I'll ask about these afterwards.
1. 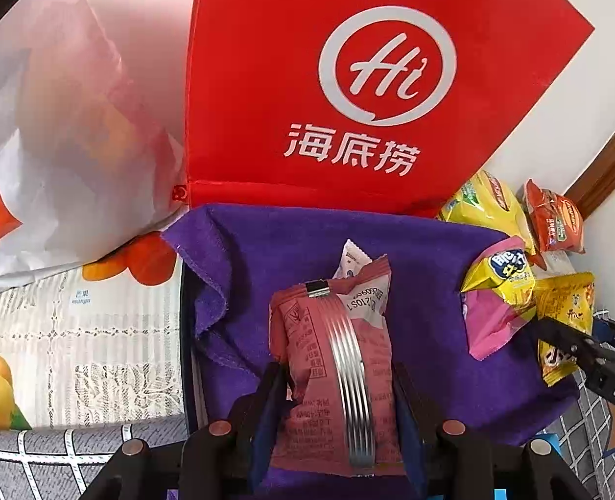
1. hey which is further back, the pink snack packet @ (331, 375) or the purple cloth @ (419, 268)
purple cloth
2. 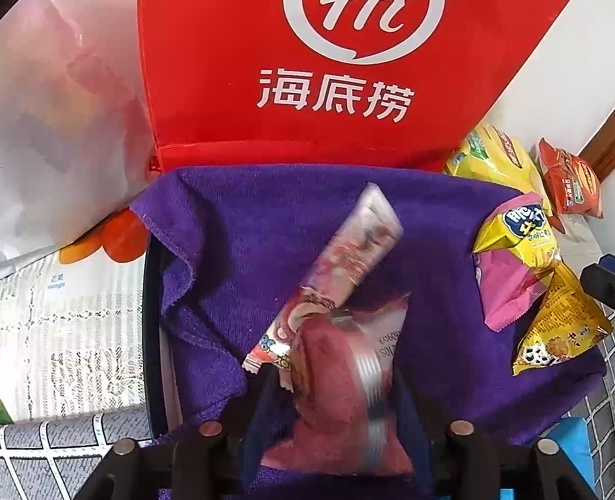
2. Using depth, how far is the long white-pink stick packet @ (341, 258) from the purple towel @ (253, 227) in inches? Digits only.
2.6
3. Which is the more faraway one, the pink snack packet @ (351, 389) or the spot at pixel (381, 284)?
spot at pixel (381, 284)
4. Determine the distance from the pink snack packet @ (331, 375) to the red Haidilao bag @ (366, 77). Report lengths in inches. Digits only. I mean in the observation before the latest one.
6.3
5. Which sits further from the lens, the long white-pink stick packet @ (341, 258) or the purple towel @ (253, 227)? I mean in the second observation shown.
purple towel
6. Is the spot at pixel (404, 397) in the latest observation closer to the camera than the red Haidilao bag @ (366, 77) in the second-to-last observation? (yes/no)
yes
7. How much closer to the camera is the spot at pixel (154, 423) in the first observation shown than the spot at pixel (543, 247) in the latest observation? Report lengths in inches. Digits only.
1.3
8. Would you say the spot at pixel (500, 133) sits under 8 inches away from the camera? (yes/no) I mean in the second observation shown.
no
